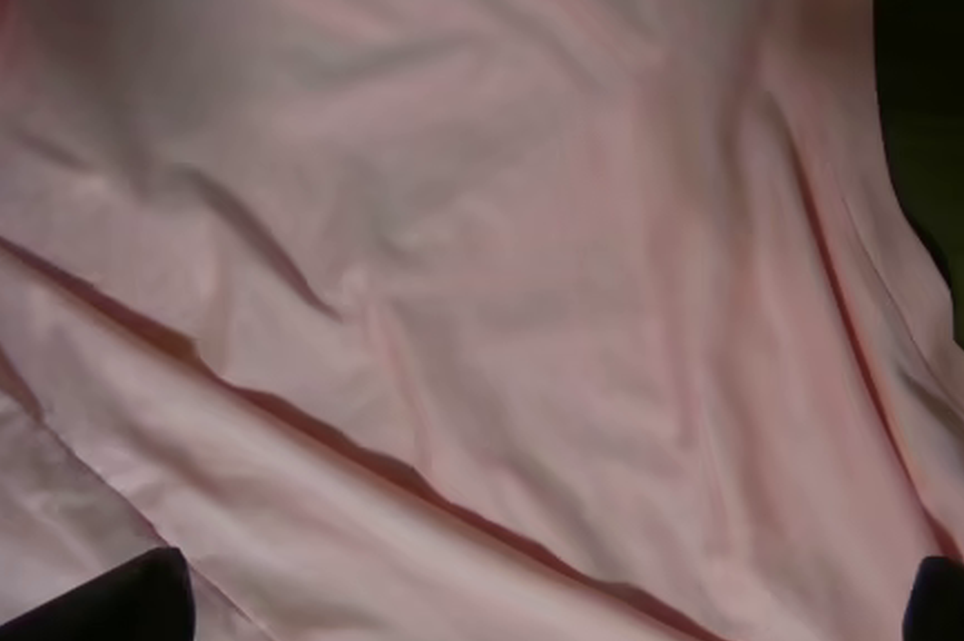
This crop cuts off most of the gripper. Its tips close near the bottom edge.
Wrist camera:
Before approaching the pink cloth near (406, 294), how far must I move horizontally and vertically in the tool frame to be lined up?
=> 0.054 m left and 0.021 m down
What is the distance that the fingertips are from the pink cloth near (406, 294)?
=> 0.185 m
